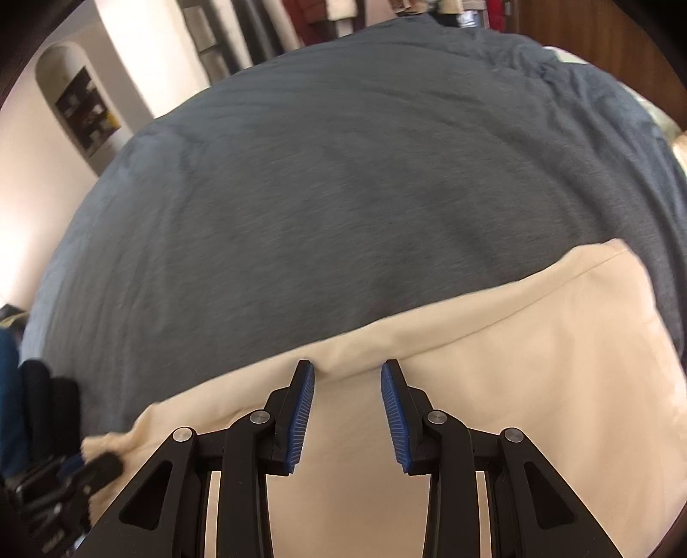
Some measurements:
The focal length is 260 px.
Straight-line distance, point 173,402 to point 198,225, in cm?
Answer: 15.4 centimeters
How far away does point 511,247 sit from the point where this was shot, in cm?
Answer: 13.7 centimeters
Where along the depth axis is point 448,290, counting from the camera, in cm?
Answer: 13.3 centimeters
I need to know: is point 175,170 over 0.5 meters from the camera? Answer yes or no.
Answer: no
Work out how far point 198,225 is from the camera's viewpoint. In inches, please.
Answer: 8.2 inches
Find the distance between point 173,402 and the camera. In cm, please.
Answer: 12.6 centimeters
